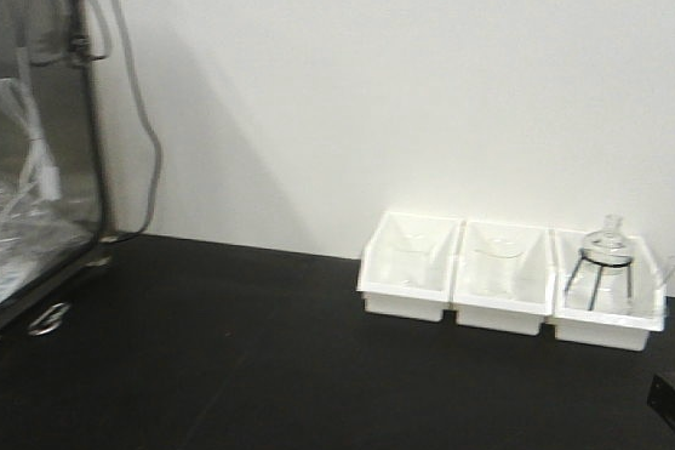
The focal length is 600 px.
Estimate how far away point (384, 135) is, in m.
1.184
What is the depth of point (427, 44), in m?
1.097
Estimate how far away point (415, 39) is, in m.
1.102
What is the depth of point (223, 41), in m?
1.218
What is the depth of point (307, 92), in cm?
120.3
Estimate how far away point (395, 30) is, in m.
1.105
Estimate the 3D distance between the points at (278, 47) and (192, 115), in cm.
24.9
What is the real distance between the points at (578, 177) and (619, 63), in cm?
20.5
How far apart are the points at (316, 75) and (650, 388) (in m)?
0.986
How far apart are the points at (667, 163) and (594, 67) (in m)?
0.212
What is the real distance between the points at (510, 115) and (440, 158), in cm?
15.0
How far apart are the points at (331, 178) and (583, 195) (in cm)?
49.6
